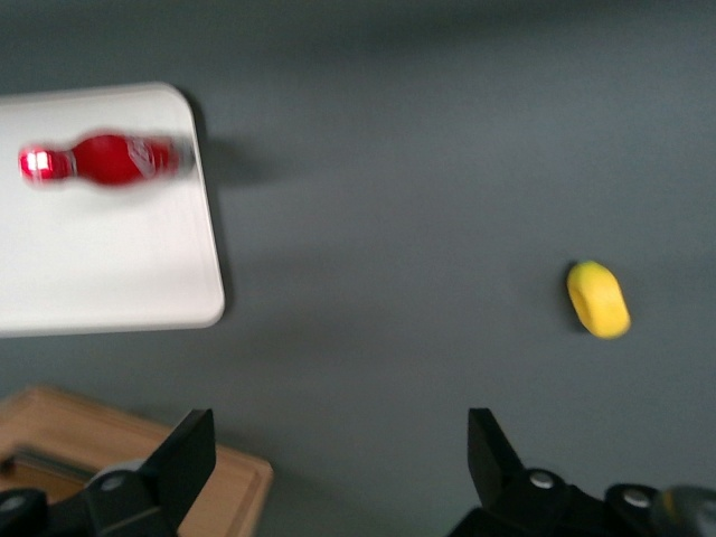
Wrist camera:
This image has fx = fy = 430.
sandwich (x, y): not in this picture
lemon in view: true
